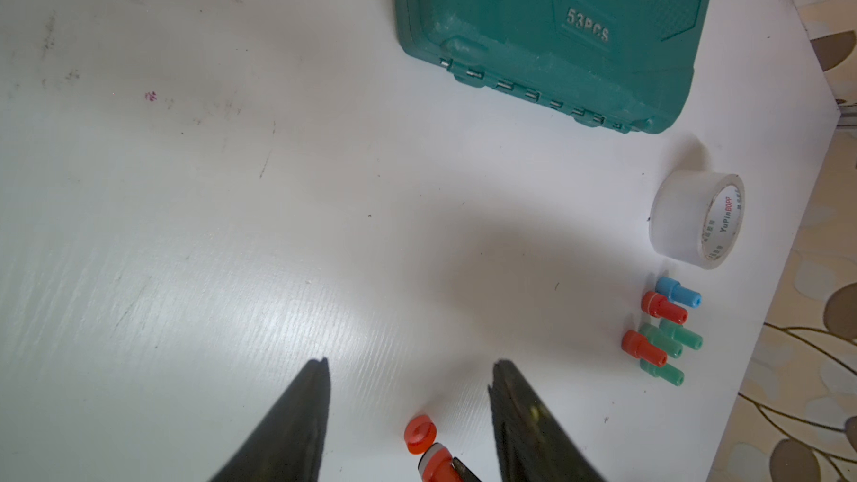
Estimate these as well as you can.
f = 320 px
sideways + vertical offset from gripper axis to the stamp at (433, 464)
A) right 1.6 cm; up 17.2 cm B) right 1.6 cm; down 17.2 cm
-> B)
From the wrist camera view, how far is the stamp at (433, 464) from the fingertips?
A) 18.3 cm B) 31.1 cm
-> A)
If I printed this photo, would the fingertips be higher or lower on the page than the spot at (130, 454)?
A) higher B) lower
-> A)
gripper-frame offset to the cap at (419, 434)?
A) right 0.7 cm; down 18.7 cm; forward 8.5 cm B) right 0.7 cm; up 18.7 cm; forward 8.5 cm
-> A)
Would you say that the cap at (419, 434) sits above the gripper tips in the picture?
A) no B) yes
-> A)
